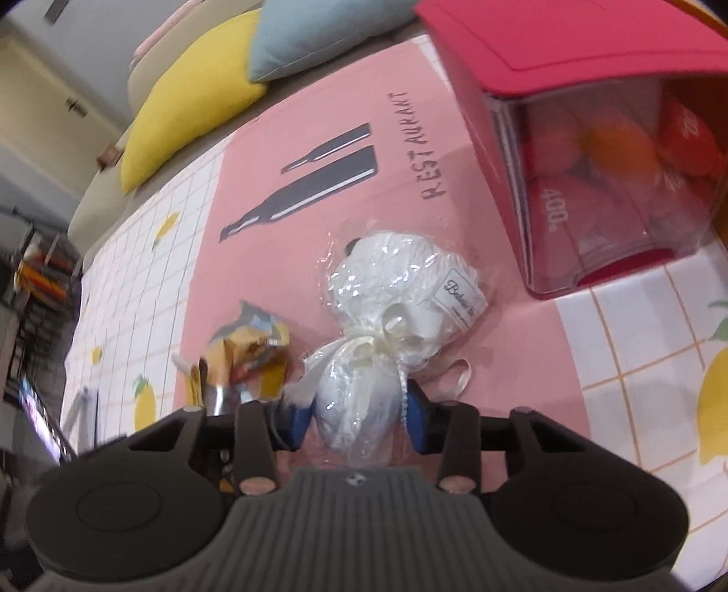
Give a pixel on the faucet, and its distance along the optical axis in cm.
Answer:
no faucet in view
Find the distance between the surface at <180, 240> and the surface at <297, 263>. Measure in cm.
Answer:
approximately 22.1 cm
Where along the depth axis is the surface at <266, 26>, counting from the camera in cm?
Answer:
approximately 40.0 cm
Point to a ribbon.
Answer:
<361, 350>
